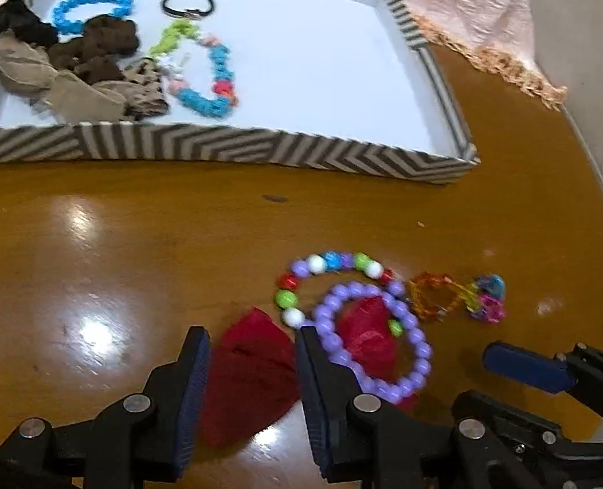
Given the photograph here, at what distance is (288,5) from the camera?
0.27m

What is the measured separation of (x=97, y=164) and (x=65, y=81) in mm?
53

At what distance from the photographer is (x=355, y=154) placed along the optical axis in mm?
198

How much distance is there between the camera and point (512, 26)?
357 millimetres

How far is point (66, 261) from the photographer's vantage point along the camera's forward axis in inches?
5.82

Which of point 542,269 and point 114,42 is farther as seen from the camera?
point 542,269

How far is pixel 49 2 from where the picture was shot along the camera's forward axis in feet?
0.60

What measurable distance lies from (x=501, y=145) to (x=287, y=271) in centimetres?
27.5

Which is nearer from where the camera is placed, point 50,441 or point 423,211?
point 50,441

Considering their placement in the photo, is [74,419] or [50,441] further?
[74,419]

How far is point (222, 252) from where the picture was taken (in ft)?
0.58

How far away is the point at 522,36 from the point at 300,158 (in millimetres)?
447

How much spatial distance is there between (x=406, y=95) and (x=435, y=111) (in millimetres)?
31

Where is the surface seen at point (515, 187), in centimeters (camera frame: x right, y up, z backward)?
(20.9, 5.4, -29.4)

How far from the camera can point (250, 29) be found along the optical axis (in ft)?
0.79

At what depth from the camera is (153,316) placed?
0.15 m

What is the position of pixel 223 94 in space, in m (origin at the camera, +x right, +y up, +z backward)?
(-0.047, 0.096, -0.205)

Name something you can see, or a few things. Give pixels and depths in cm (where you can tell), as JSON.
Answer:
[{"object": "orange-yellow chain", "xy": [454, 294]}, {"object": "red bow", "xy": [254, 377], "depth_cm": 14.8}, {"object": "striped tray", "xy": [208, 145], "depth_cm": 17.3}, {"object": "round wooden table", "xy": [81, 263], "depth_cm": 15.0}, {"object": "black hair tie", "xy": [188, 3]}, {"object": "blue bead bracelet", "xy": [90, 5]}]
